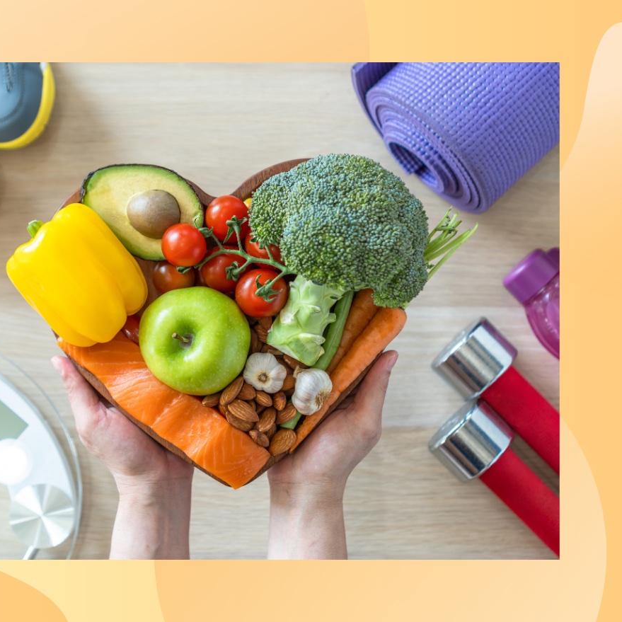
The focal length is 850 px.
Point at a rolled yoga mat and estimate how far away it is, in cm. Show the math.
Pixel: (463, 122)
Opposite edges: (363, 105), (558, 136)
Size in the image = sqrt((558 - 363)**2 + (136 - 105)**2) = 197 px
Real size ~ 16.6 cm
Depth = focal length * real size / size in the image = 850 * 16.6 / 197 = 71.6 cm
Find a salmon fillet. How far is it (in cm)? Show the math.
Pixel: (170, 411)
Opposite edges: (59, 338), (255, 474)
Size in the image = sqrt((255 - 59)**2 + (474 - 338)**2) = 239 px
Real size ~ 18.0 cm
Depth = focal length * real size / size in the image = 850 * 18.0 / 239 = 64.0 cm
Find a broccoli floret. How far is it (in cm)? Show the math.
Pixel: (345, 242)
Opposite edges: (269, 332), (415, 198)
Size in the image = sqrt((415 - 269)**2 + (332 - 198)**2) = 198 px
Real size ~ 14.0 cm
Depth = focal length * real size / size in the image = 850 * 14.0 / 198 = 60.1 cm
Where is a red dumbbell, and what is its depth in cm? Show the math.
Pixel: (498, 468)
Opposite edges: (450, 419), (559, 553)
Size in the image = sqrt((559 - 450)**2 + (553 - 419)**2) = 173 px
Real size ~ 15.7 cm
Depth = focal length * real size / size in the image = 850 * 15.7 / 173 = 77.1 cm
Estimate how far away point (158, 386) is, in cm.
64.5
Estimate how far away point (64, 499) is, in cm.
78.1
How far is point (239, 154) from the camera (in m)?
0.80
